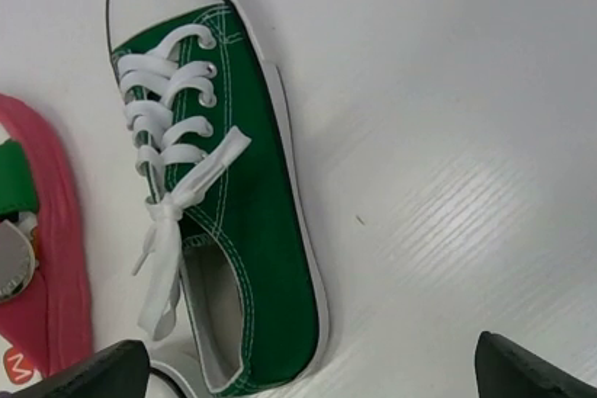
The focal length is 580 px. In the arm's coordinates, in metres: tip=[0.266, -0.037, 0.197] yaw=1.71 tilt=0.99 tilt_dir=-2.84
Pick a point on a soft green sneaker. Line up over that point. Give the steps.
Soft green sneaker: pixel (202, 92)
Spot straight below the gripper: (400, 340)
Gap right in the image ≈ -0.089 m
Gap up in the image ≈ 0.128 m
Image right, in the arm's axes = (cos(yaw), sin(yaw)) = (cos(1.71), sin(1.71)) = (-0.139, 0.990)
Image up, in the arm's axes = (-sin(yaw), cos(yaw)) = (-0.990, -0.139)
Move = gap right × image right + gap up × image up = -0.089 × (-0.139, 0.990) + 0.128 × (-0.990, -0.139) = (-0.114, -0.106) m
Goal = tip + move = (0.266, -0.037) + (-0.114, -0.106) = (0.152, -0.143) m
Distance to move = √((-0.114)² + (-0.106)²) = 0.156 m
Lined up already (within 0.02 m)? 0.156 ≥ 0.02, so no
